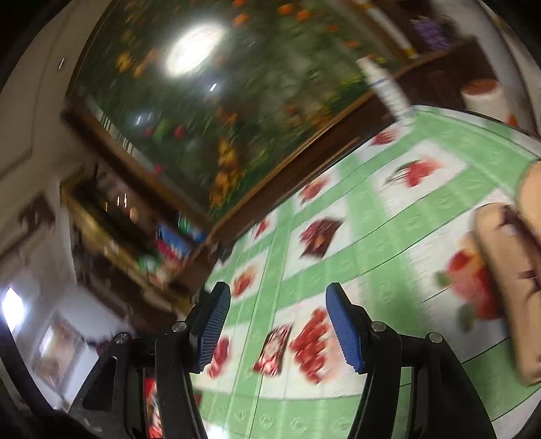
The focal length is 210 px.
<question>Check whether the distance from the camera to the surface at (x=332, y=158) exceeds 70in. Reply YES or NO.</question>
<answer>NO</answer>
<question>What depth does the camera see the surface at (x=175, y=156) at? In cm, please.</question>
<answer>It's about 128.2cm away.</answer>
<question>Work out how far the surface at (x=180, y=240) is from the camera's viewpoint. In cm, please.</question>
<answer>Looks like 164.5cm.</answer>
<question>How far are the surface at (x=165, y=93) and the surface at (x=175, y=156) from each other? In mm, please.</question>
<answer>Estimated: 468mm.</answer>
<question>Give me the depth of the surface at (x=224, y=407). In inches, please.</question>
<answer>It's 8.3in away.</answer>
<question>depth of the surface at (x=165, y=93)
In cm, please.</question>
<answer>99.6cm from the camera.</answer>
